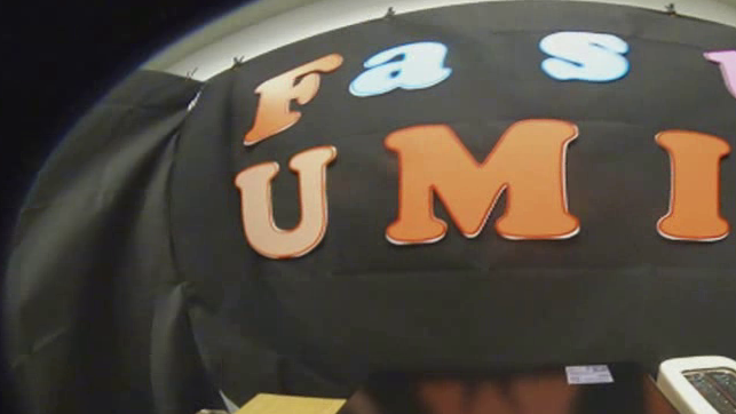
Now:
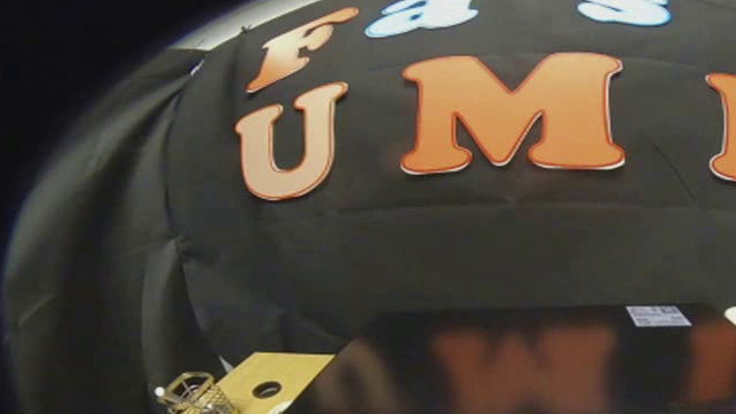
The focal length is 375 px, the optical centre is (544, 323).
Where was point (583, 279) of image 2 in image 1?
[546, 334]
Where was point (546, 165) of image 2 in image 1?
[511, 236]
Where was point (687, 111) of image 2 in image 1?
[638, 172]
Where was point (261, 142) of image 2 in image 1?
[260, 200]
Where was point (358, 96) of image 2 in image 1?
[346, 161]
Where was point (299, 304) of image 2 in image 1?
[296, 353]
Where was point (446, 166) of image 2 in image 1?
[426, 237]
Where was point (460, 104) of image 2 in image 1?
[436, 177]
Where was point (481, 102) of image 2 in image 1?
[453, 175]
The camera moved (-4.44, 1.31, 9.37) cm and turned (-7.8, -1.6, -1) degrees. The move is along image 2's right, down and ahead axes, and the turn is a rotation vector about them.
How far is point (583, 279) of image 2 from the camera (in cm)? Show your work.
Same point in image 1: (546, 334)
Lens distortion: too large to triangulate
Depth ≈ 67.9 cm
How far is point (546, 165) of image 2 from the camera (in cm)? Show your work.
Same point in image 1: (511, 236)
Lens distortion: too large to triangulate
Depth ≈ 58.7 cm
